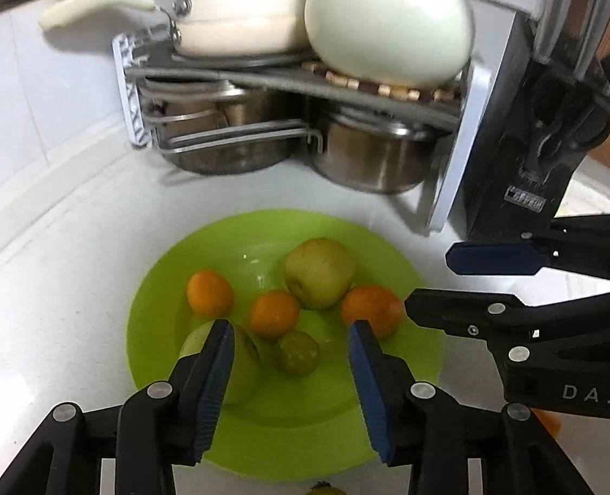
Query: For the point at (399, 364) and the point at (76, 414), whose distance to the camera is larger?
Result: point at (399, 364)
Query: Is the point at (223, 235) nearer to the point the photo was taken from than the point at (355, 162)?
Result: yes
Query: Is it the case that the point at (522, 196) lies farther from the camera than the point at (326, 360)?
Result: yes
